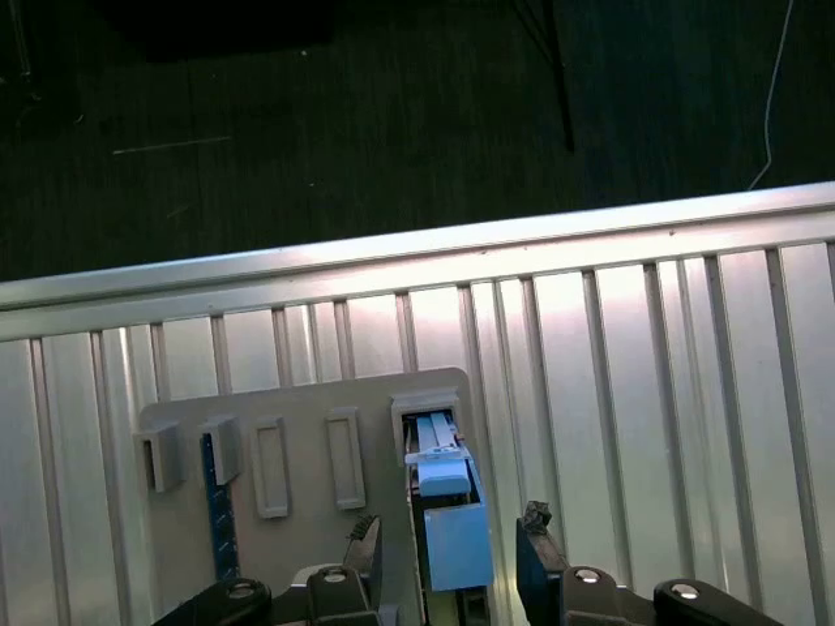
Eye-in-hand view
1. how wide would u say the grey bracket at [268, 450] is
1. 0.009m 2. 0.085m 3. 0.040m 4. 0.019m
4.
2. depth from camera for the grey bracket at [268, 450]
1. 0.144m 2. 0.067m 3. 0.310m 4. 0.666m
3.
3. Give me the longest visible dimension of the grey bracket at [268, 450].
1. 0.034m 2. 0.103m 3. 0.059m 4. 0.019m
3.
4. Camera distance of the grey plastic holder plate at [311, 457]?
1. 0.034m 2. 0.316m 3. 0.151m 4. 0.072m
2.
